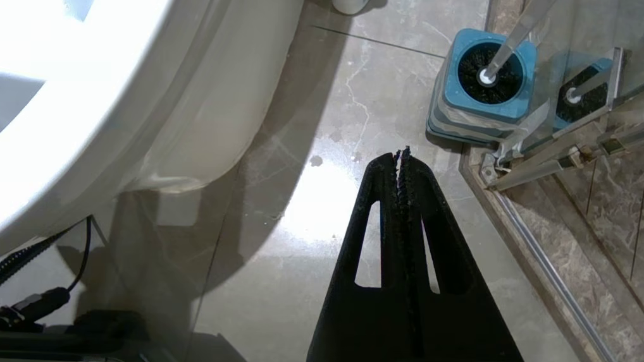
(1) I'm trying to figure out how much farther back the squat square blue-topped holder @ 488,85 is than point 87,118. Any idea in cm? No need to be exact. Use a full sentence.
Solution: The squat square blue-topped holder @ 488,85 sits deeper in the scene than point 87,118, by 23 cm.
(2) distance camera the pale marble floor @ 329,117
[cm] No need to be exact. Use a full sentence.
Solution: From the lens, the pale marble floor @ 329,117 is about 64 cm away.
(3) depth check: the long white-handled toilet brush @ 522,18 vs point 280,343, which is farther
Use a full sentence.
Solution: Seen from the camera, of the long white-handled toilet brush @ 522,18 and point 280,343 the further one is point 280,343.
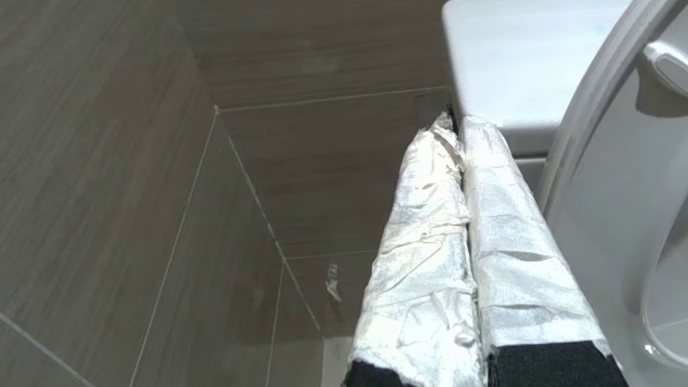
(4) I'm trying to figure out how much farther back point 263,360 is than the white tank @ 526,45. Any idea in cm? No need to be exact. Use a full sentence.
Solution: Point 263,360 sits deeper in the scene than the white tank @ 526,45, by 38 cm.
(5) distance camera the raised seat @ 669,136
[cm] No need to be exact. Use a full sentence.
Solution: From the lens, the raised seat @ 669,136 is about 28 cm away.
(6) depth check: point 175,257 vs point 589,263, which is farther
Use a full sentence.
Solution: Seen from the camera, of point 175,257 and point 589,263 the further one is point 175,257.
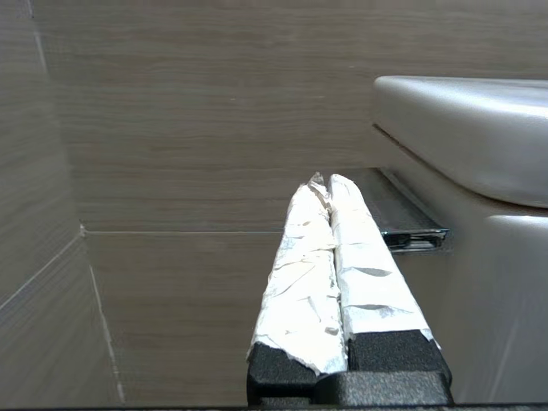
(7) I'm trying to figure out how much farther back point 233,365 is than point 463,213. Any idea in cm? No need to be exact. Use a full sentence.
Solution: Point 233,365 sits deeper in the scene than point 463,213, by 34 cm.
(8) distance camera point 382,193
[cm] No need to be exact. Use a full sentence.
Solution: From the lens, point 382,193 is about 17 cm away.
(9) depth check: point 52,16 vs point 230,339, which is farther
Use a full sentence.
Solution: Seen from the camera, of point 52,16 and point 230,339 the further one is point 230,339.
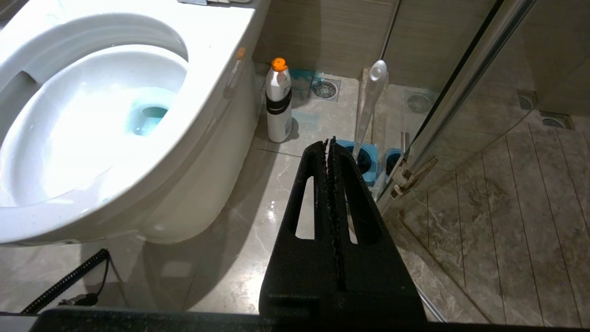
(10) I'm trying to figure out how much farther back point 204,229 is than the toilet brush @ 369,102. Any idea in cm? No need to be exact. Use a full sentence.
Solution: Point 204,229 sits deeper in the scene than the toilet brush @ 369,102, by 26 cm.
(11) distance camera the white bottle @ 279,108
[cm] No need to be exact. Use a full sentence.
Solution: From the lens, the white bottle @ 279,108 is about 75 cm away.
(12) depth check: point 193,70 vs point 257,226, which is farther
Use a full sentence.
Solution: Seen from the camera, of point 193,70 and point 257,226 the further one is point 257,226.
